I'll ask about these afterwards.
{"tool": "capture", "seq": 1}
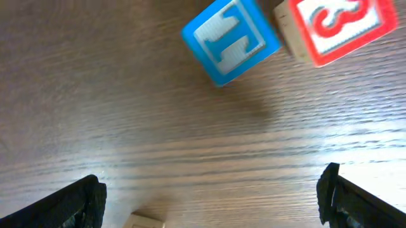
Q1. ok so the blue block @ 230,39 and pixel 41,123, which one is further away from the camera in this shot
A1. Pixel 41,123

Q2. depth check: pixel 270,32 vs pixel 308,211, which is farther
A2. Pixel 308,211

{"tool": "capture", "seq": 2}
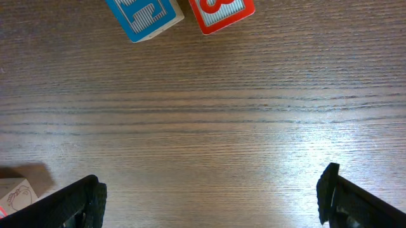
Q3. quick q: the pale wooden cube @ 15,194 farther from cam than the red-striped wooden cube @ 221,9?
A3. Yes

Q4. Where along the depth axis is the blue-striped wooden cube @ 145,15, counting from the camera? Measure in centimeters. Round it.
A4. About 11 cm

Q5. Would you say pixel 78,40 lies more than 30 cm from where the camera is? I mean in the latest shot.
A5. No

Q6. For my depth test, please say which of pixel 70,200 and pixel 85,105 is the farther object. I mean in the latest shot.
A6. Pixel 85,105

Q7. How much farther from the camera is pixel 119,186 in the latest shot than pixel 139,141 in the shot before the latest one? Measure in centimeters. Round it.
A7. 6 cm

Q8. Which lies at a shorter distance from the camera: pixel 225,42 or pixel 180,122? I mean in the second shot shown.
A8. Pixel 225,42

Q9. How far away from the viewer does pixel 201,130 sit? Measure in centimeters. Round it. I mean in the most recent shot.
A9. About 17 cm

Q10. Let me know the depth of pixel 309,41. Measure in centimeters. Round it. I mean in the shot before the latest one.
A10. About 8 cm

